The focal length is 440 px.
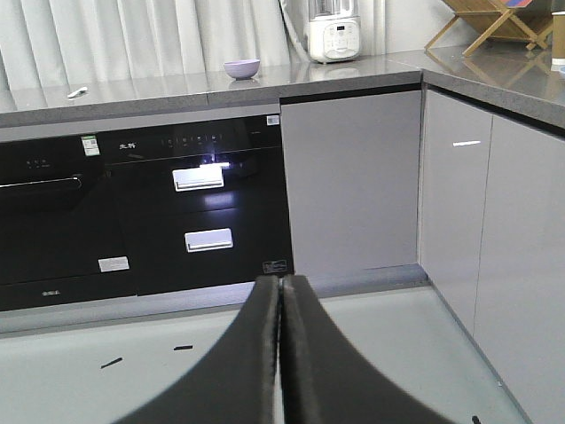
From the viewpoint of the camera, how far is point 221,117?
55.42 inches

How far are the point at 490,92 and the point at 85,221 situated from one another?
1287 millimetres

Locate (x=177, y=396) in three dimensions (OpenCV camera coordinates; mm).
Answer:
(-15, 27, 66)

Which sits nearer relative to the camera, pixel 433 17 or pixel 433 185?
pixel 433 185

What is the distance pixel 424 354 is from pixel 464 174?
57.2 cm

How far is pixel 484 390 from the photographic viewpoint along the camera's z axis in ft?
4.04

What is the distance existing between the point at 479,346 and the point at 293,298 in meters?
1.30

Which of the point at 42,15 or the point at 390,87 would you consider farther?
the point at 42,15

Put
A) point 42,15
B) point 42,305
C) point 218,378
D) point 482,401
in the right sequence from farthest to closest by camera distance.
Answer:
point 42,15
point 42,305
point 482,401
point 218,378

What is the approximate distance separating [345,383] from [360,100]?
141.0 cm

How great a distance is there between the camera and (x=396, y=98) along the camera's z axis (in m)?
1.41

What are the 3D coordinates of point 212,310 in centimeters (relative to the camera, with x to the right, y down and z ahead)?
(-26.8, 37.6, 171.5)

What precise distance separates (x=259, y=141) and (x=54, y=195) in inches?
27.45

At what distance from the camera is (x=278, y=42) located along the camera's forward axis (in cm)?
191.1

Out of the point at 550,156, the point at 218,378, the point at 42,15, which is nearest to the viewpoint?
the point at 218,378

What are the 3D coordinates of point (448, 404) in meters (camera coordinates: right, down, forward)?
(0.440, 0.512, 1.202)

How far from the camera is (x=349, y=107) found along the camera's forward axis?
1.42 m

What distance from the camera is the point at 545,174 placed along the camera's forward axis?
840mm

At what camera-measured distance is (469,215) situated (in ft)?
3.91

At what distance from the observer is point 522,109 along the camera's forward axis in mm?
894

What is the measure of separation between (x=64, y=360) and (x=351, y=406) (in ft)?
5.66

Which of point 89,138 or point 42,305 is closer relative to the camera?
point 89,138

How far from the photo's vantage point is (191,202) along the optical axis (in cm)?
152.1
